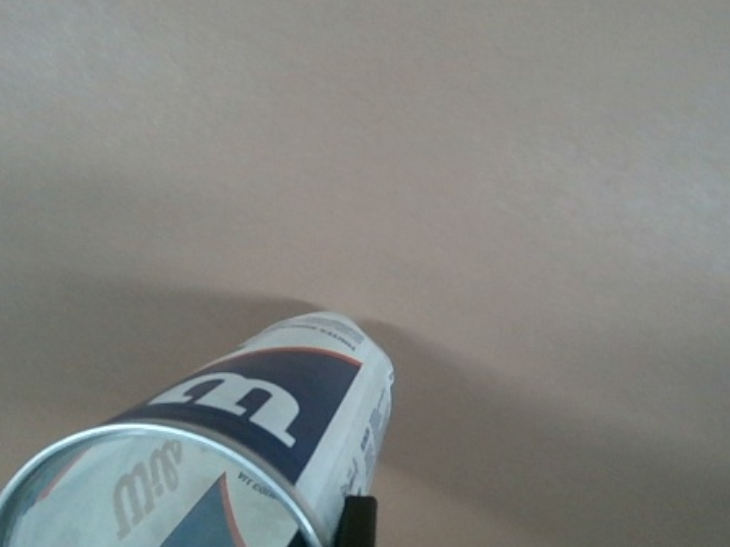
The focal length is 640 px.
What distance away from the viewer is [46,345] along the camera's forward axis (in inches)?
13.95

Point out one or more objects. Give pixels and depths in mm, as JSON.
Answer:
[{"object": "tennis can", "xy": [203, 467], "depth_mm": 199}]

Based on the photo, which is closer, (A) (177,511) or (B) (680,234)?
(A) (177,511)

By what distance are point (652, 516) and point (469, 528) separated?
106 mm

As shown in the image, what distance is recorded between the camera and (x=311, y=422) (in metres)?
0.16

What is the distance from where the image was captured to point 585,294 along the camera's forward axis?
34.1 centimetres

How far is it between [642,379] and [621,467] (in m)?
0.05

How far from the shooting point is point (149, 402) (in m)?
0.15

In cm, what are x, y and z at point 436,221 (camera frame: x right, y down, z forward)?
(3.8, -2.7, 33.9)

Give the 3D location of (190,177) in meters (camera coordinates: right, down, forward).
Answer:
(-0.092, -0.051, 0.341)

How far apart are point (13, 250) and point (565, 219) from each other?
29.9 centimetres

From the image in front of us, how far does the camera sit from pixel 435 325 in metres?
0.34

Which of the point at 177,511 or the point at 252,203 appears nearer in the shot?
the point at 177,511

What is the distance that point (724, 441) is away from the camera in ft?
1.14

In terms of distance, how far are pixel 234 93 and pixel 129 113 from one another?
56 mm

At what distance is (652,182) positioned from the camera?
333 mm

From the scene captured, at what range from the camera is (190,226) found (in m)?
0.34
